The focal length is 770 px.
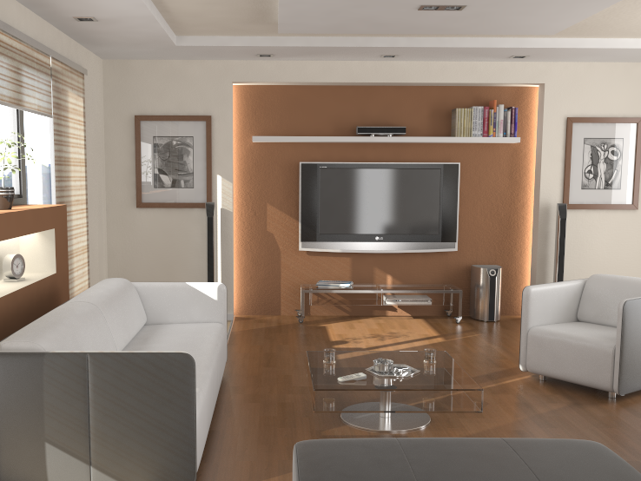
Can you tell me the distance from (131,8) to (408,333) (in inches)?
145

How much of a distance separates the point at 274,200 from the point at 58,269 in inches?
111

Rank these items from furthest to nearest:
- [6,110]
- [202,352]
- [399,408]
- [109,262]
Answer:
[109,262]
[6,110]
[202,352]
[399,408]

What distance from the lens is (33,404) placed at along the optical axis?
10.6 feet

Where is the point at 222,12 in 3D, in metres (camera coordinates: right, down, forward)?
(-0.71, -1.65, 5.64)

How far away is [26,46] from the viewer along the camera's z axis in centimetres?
499

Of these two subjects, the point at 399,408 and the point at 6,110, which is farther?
the point at 6,110

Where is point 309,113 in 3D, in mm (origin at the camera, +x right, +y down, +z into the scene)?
(-111, -1260, 7713)

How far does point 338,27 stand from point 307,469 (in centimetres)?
384

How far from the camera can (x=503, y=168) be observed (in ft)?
25.8

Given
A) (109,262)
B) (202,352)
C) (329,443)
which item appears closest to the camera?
(329,443)

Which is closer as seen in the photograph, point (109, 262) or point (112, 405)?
point (112, 405)

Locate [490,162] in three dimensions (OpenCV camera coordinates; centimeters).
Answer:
(170, -77, 786)

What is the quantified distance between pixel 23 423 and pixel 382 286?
190 inches

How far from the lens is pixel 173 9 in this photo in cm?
554

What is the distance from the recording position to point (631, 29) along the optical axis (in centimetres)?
636

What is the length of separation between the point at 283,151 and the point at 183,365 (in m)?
4.69

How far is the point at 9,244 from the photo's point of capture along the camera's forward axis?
5113 mm

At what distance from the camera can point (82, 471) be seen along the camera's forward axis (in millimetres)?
3277

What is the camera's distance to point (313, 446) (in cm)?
305

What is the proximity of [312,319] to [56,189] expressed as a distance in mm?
2990

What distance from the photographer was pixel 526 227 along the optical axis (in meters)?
7.94

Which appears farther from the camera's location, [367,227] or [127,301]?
[367,227]
